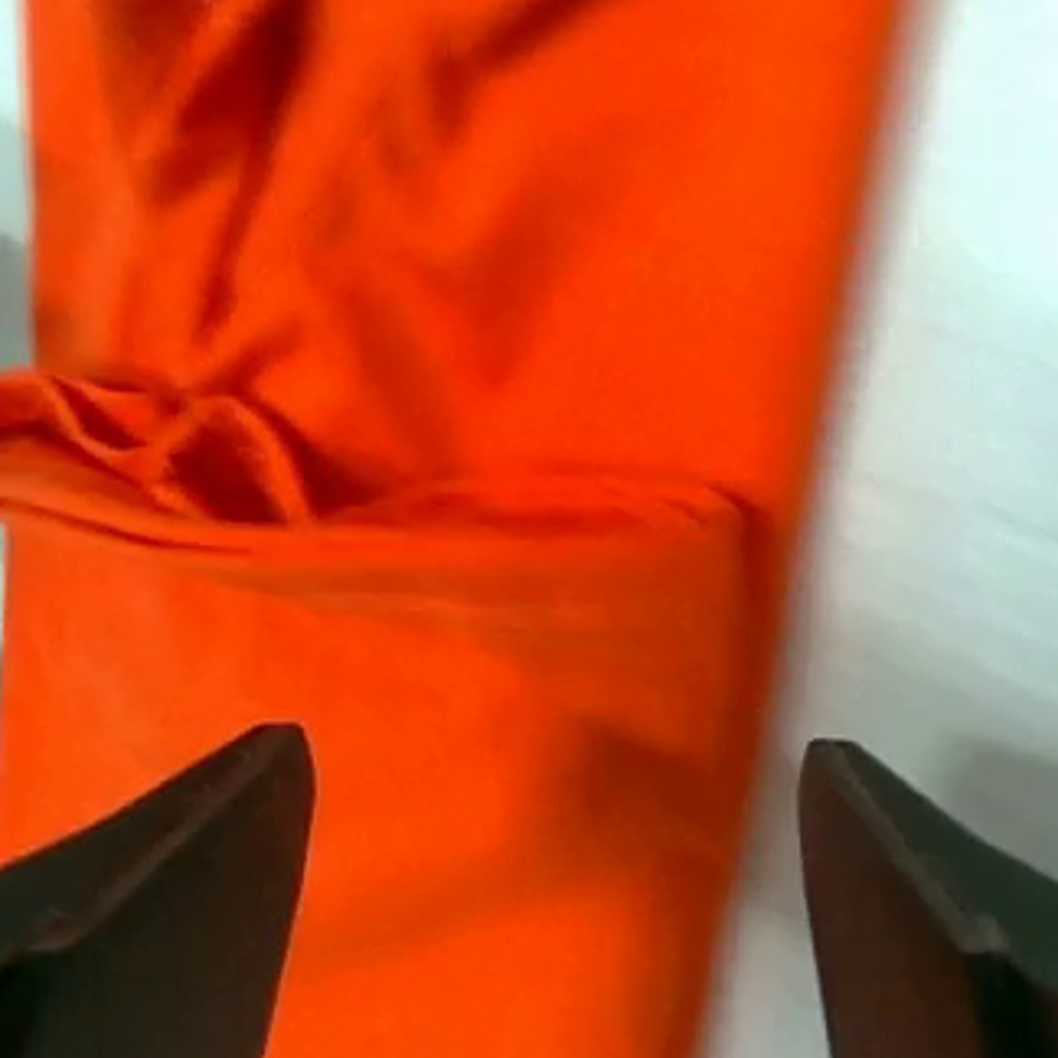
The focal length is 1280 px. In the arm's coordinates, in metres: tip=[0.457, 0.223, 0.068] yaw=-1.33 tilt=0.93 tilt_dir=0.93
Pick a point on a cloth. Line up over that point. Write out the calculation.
Cloth: at (455, 145)
Going straight down, the gripper lands at: (770, 694)
Error right in the picture ≈ -0.057 m
Error up in the picture ≈ 0.079 m
Picture right, in the arm's axes = (cos(yaw), sin(yaw)) = (cos(-1.33), sin(-1.33)) = (0.238, -0.971)
Picture up, in the arm's axes = (-sin(yaw), cos(yaw)) = (0.971, 0.238)
Move = error right · picture right + error up · picture up = -0.057 · (0.238, -0.971) + 0.079 · (0.971, 0.238) = (0.063, 0.074) m
New position = tip + move = (0.457, 0.223) + (0.063, 0.074) = (0.520, 0.297) m
Distance to move = √(0.063² + 0.074²) = 0.097 m
Lined up already (within 0.02 m)? 0.097 ≥ 0.02, so no
